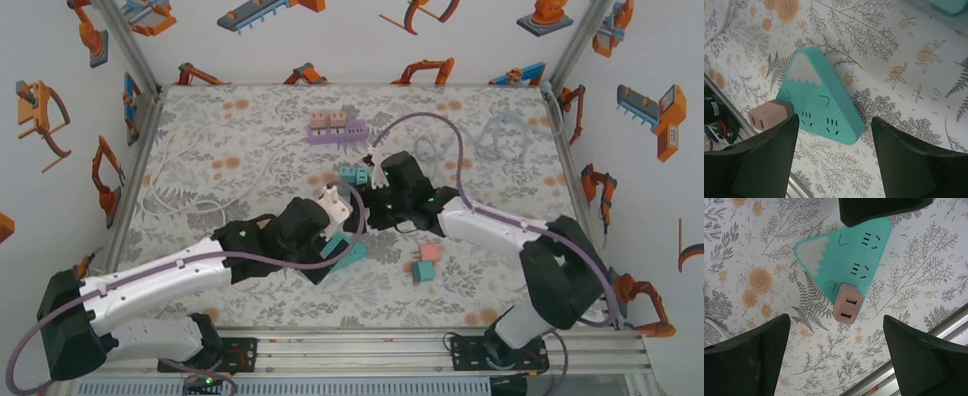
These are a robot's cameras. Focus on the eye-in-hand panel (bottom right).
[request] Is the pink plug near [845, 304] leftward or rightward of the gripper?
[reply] Looks like right.
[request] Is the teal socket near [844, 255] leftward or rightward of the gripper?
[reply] Looks like right.
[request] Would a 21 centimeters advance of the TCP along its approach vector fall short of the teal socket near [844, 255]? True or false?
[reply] False.
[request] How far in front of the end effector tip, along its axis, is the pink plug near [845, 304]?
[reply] About 0.033 meters along the axis.
